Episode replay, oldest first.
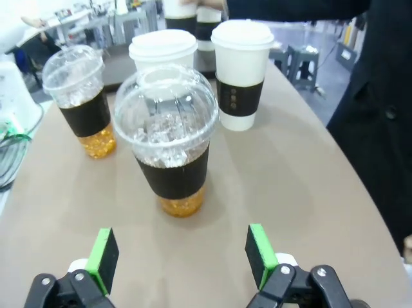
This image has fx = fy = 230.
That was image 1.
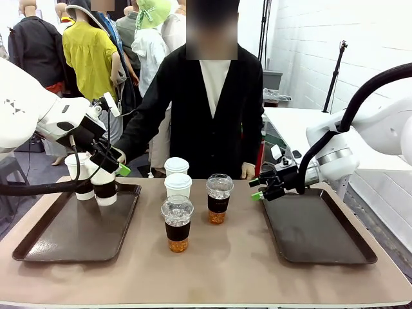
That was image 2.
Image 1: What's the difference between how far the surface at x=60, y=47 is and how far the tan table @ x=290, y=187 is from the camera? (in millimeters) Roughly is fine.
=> 1855 millimetres
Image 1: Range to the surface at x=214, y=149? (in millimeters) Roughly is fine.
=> 366 millimetres
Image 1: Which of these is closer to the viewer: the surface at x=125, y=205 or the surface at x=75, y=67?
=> The surface at x=75, y=67
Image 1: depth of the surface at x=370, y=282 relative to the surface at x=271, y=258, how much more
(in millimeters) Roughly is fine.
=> 100 millimetres
